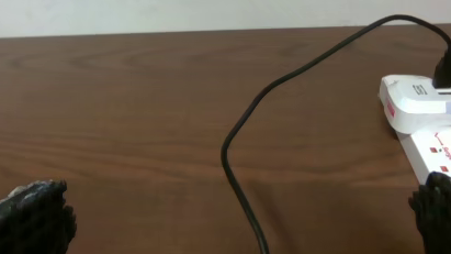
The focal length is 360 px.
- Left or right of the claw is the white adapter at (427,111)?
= right
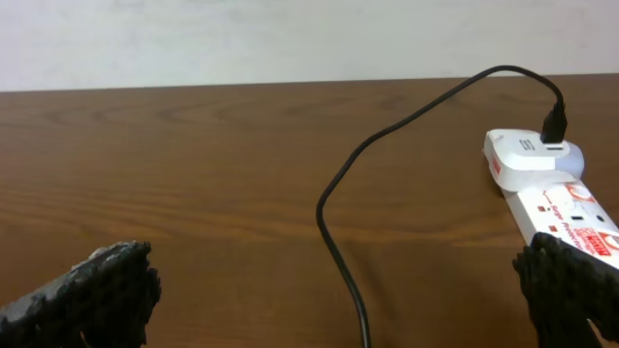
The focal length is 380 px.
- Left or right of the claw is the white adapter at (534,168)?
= right
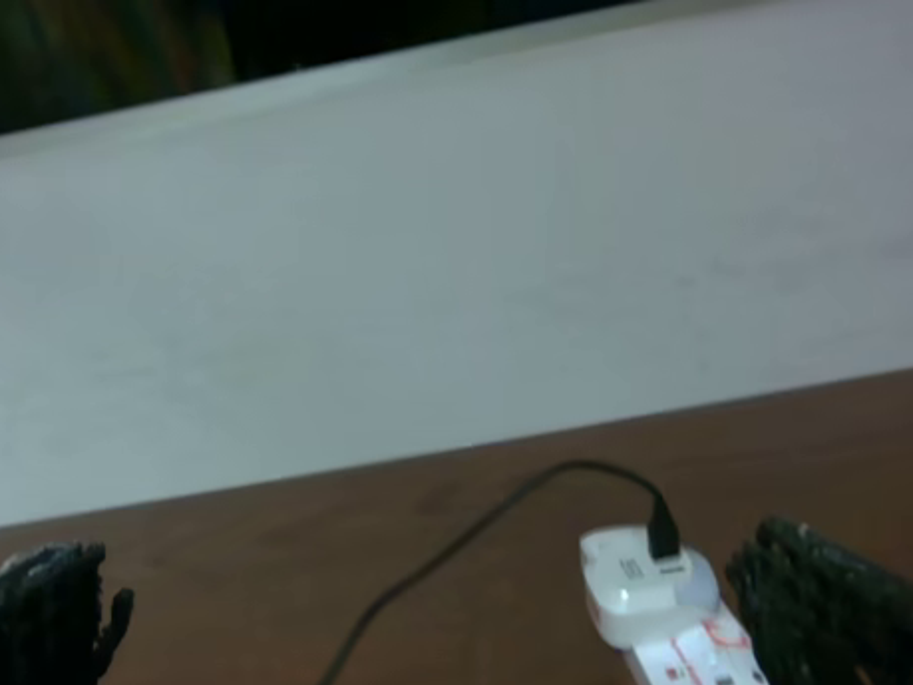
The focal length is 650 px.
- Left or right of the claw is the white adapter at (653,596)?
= right
